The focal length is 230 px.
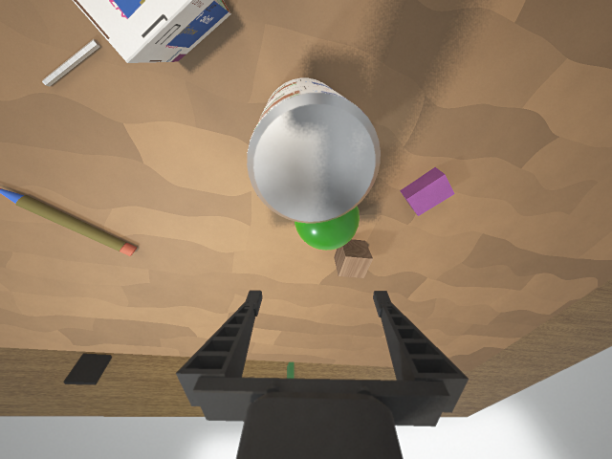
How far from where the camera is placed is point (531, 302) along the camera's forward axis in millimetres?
418

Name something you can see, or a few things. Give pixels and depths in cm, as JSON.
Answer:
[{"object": "marker", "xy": [69, 222], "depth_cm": 24.6}, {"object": "can", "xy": [312, 153], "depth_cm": 11.8}, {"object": "ball", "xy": [330, 231], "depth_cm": 20.6}, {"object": "block", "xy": [427, 191], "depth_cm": 24.1}]

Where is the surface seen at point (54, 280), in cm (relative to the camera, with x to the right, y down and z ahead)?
(-34.1, 6.9, 31.0)

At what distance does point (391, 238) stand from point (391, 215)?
0.038 meters

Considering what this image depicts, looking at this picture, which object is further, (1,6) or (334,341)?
(334,341)

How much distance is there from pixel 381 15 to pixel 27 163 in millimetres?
339

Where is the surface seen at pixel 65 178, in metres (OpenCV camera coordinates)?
(-0.240, -0.051, 0.228)

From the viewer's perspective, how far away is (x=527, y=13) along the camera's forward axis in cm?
17.5

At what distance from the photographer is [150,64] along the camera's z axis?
0.179 meters

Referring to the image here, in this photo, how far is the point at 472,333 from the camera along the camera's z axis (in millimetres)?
473

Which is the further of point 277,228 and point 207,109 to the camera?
point 277,228

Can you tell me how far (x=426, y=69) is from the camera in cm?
19.2

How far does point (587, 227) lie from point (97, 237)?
2.051 ft

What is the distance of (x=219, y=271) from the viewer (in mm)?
319

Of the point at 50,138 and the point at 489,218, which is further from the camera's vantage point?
the point at 489,218

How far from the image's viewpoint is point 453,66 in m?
0.192

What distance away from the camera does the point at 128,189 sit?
0.239 meters

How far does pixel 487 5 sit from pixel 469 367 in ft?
2.356
